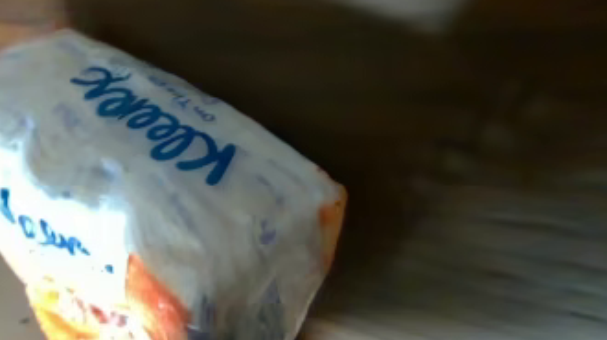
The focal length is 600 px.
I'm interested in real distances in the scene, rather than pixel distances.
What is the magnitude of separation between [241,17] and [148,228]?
2.7cm

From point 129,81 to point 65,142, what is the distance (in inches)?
0.48

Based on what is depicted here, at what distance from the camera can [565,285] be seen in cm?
6.7

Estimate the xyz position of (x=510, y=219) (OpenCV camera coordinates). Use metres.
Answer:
(0.021, 0.005, 0.066)

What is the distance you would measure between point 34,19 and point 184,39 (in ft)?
0.111

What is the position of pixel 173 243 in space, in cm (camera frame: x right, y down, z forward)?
(-1.5, 0.8, 6.6)

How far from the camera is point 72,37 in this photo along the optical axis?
85 mm

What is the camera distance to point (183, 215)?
6.7cm

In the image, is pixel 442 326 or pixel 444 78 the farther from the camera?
pixel 442 326

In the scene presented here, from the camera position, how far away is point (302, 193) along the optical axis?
2.82 inches

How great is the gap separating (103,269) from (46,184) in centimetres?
1.3

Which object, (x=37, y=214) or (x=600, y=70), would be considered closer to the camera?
(x=600, y=70)

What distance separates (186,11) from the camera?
0.073 metres

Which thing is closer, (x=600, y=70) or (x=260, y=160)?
(x=600, y=70)

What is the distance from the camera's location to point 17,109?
0.255ft

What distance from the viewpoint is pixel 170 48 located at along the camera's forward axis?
79mm

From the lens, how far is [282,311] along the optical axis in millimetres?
72

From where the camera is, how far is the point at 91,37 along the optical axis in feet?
0.282

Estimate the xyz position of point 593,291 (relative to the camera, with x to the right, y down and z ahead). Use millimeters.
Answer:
(29, 12, 66)

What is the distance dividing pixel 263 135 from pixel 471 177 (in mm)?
25
